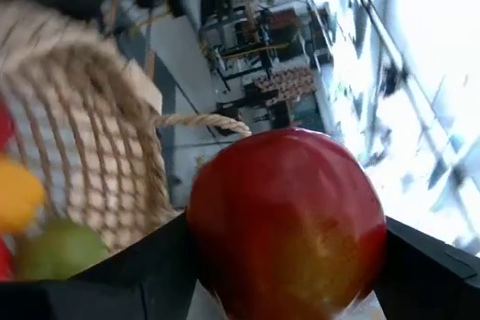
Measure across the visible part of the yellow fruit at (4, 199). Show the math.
Physical size ≈ 7.4 cm
Edge pixels: (4, 156), (4, 232)
Size in the image = 232 − 156 = 76 px
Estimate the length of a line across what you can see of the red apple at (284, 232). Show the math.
Physical size ≈ 5.3 cm
Edge pixels: (199, 251), (382, 211)
Size in the image = √((382 − 199)² + (251 − 211)²) = 187 px
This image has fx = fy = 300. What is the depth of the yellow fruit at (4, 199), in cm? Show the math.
Depth = focal length × physical size ÷ size in the image = 300 × 7.4 ÷ 76 = 29.2 cm
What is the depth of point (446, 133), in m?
3.148
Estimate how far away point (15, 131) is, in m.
0.330
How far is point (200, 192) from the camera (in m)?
0.085
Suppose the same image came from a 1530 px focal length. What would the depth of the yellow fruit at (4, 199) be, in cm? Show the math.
Depth = focal length × physical size ÷ size in the image = 1530 × 7.4 ÷ 76 = 149.0 cm
